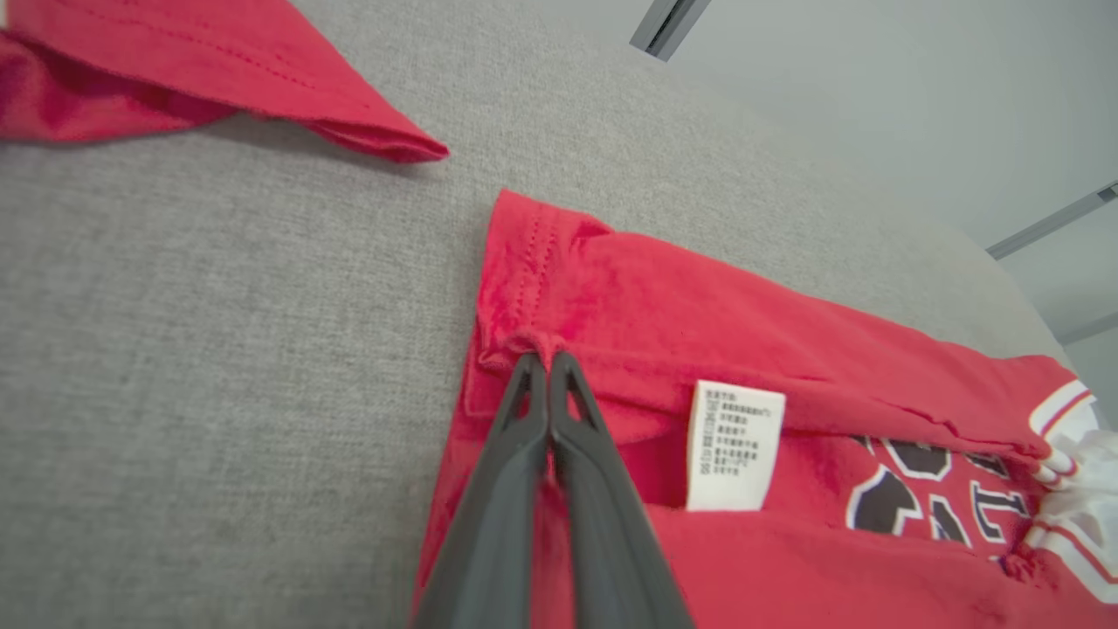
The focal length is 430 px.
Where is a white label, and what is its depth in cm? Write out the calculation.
Pixel: (734, 446)
Endpoints: (724, 510), (740, 387)
Apparent span = √((740 − 724)² + (510 − 387)²) = 124 px
Physical span ≈ 3.3 cm
Depth = focal length × physical span / apparent span = 430 × 3.3 / 124 = 11.4 cm
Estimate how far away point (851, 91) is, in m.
0.655
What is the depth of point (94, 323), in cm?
8.2
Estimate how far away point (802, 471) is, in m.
0.146
